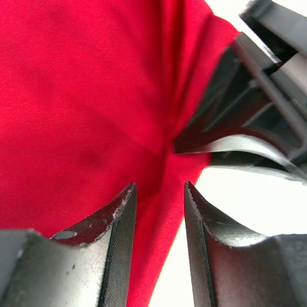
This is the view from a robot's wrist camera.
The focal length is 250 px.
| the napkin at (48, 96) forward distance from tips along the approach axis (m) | 0.038 |
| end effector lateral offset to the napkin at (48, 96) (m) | left by 0.064 |
